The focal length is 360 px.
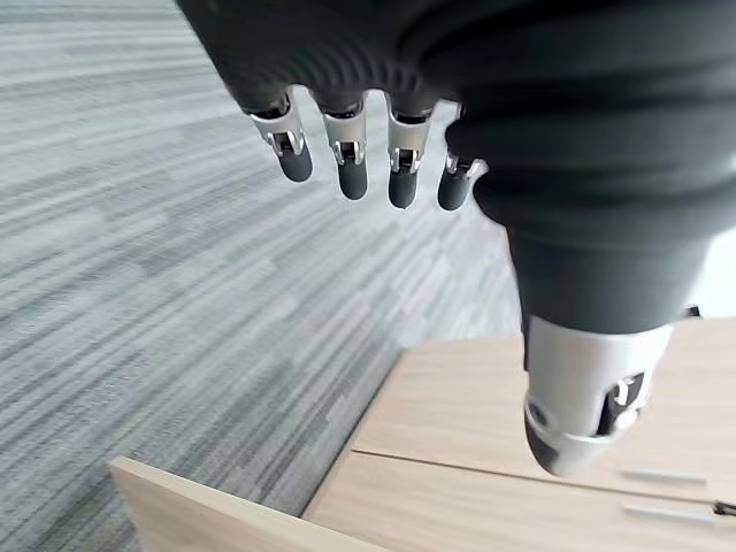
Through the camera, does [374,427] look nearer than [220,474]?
No

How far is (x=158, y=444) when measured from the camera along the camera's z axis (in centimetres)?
59.8

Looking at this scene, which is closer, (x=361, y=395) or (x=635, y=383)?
(x=635, y=383)

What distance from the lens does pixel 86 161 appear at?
23.28 inches

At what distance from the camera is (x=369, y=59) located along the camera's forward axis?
6.6cm

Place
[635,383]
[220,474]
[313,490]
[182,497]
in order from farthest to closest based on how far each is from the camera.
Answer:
[313,490] → [220,474] → [182,497] → [635,383]

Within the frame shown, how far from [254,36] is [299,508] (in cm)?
88.1

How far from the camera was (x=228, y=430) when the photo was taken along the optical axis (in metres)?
0.690

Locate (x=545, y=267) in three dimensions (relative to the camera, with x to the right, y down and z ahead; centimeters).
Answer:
(3.0, -0.5, 6.5)

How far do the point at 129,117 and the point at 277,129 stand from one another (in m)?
0.726

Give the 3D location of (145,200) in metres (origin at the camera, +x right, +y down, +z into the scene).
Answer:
(-0.417, -0.173, 0.651)

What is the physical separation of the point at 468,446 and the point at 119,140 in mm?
857

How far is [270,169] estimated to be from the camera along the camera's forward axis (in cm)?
87.2

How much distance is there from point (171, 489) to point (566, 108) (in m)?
0.482

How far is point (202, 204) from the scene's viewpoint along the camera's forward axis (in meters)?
0.735

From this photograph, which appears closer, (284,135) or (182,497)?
(284,135)

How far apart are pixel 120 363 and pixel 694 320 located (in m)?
1.035

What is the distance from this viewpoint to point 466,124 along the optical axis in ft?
0.201

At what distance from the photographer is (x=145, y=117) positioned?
68.2 cm

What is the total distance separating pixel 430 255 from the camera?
4.424ft

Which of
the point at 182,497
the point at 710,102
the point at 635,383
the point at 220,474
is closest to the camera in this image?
the point at 710,102

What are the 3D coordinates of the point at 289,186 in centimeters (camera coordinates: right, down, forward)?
(-22.0, -27.4, 90.1)

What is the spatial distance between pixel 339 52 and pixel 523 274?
5.4 centimetres
